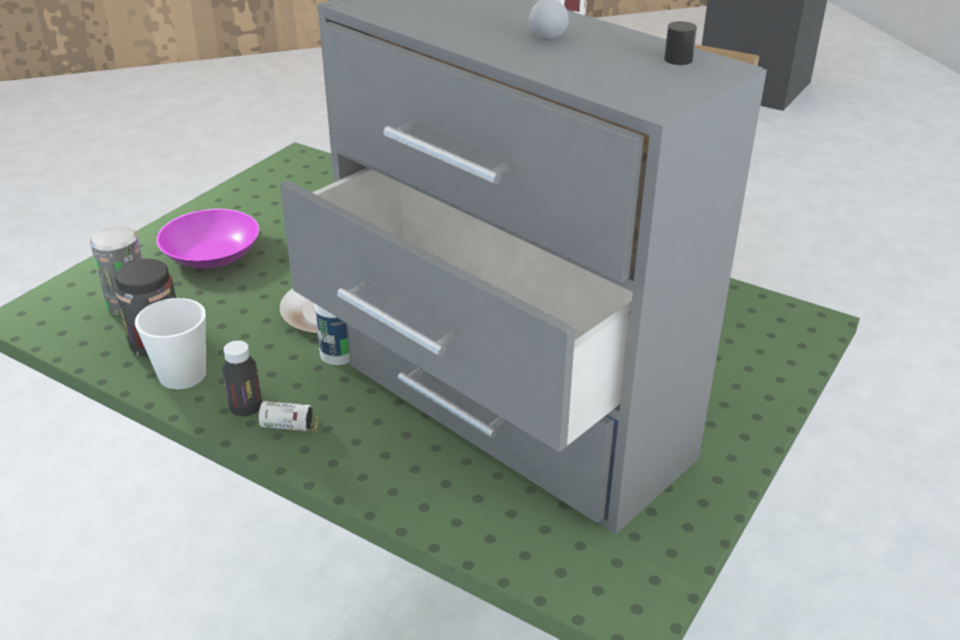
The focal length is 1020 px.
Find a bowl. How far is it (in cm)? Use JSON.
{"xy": [208, 237], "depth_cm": 168.1}
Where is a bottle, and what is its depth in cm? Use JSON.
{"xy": [241, 380], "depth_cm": 129.3}
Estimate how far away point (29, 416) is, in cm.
235.9
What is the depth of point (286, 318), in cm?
148.2
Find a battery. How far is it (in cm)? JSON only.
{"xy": [285, 416], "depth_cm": 128.6}
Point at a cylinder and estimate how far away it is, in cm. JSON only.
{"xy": [680, 43], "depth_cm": 96.8}
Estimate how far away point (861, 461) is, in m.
2.244
